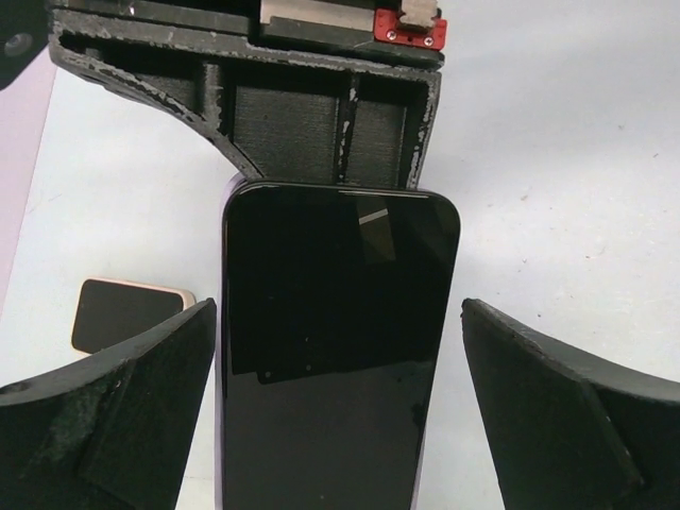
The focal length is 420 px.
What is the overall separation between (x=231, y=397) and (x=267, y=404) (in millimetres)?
12

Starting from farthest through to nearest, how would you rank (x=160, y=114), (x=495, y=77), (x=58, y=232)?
1. (x=58, y=232)
2. (x=160, y=114)
3. (x=495, y=77)

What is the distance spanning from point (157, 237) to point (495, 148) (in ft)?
0.99

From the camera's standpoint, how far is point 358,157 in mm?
130

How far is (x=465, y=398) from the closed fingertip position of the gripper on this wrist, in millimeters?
140

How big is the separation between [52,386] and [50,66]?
0.62m

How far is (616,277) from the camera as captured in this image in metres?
0.23

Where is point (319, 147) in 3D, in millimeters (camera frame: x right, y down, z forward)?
(-8, -34, 129)

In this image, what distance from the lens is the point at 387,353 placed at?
13.3 centimetres

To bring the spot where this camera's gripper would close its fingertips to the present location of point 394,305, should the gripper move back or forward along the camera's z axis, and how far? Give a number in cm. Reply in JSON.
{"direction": "back", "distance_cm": 2.0}

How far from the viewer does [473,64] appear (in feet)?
0.94

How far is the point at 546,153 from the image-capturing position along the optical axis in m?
0.25

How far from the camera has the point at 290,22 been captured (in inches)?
4.18

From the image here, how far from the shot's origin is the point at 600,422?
0.07 meters

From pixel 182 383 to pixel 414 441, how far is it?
0.270 ft

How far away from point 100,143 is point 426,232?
0.46 meters

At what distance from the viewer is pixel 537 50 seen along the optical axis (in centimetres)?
26.8

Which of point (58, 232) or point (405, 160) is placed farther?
point (58, 232)

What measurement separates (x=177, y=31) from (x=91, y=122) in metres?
0.45

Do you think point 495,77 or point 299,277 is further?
point 495,77

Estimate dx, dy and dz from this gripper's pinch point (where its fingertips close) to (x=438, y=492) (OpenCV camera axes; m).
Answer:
(0.058, 0.121, 0.094)

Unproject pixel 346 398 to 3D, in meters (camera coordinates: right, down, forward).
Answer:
(0.001, 0.046, 0.136)

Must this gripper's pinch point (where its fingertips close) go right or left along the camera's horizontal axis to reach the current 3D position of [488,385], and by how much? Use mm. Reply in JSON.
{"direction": "right", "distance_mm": 44}

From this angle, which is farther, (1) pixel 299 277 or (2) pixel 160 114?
(2) pixel 160 114

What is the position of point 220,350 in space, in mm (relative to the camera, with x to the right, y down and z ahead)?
(-38, 28, 127)

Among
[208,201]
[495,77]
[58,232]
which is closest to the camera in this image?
[495,77]

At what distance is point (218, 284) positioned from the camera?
1.134 ft
